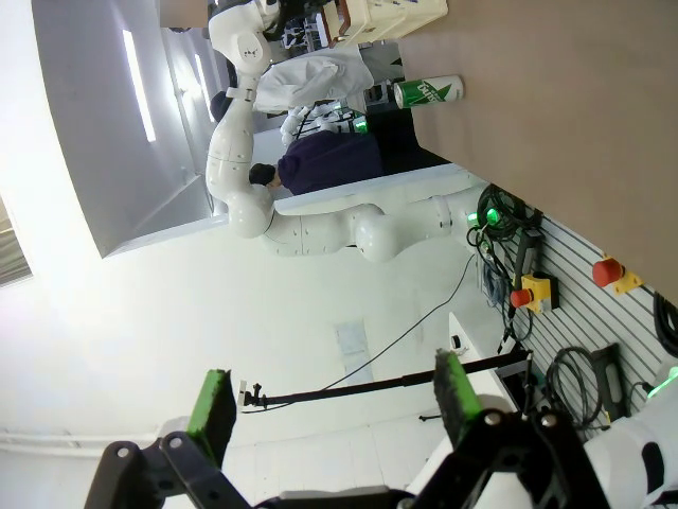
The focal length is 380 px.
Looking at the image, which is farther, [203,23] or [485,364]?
[203,23]

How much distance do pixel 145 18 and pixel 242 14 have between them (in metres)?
3.212

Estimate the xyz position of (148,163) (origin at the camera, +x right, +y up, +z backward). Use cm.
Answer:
(-155.8, 80.4, -277.4)

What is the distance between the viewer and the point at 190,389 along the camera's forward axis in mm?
2412

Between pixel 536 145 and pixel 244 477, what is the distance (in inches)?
116.18

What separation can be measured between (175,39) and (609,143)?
444.7 cm

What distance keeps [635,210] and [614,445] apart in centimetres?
25.1

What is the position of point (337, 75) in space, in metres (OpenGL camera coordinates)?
(-0.007, 0.951, -1.782)

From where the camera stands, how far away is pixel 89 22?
1923 mm

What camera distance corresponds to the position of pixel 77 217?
6.168 feet

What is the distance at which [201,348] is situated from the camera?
226.2cm

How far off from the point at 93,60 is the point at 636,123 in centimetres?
298.3

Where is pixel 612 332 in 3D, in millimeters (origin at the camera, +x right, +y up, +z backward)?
(497, -128, -554)

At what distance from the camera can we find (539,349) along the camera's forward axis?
0.878m

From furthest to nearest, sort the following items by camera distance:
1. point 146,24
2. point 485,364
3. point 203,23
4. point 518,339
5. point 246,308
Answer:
point 146,24
point 246,308
point 203,23
point 518,339
point 485,364

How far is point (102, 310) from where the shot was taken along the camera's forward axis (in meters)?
2.121

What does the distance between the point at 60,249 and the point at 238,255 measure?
47.57 inches

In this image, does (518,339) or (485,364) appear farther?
(518,339)

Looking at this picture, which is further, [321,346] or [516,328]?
[321,346]

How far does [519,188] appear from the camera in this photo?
1.865ft

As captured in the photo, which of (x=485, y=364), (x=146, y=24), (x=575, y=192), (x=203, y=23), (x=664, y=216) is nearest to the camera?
(x=664, y=216)

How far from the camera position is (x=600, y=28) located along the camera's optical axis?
0.886ft

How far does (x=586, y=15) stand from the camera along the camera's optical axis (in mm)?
280
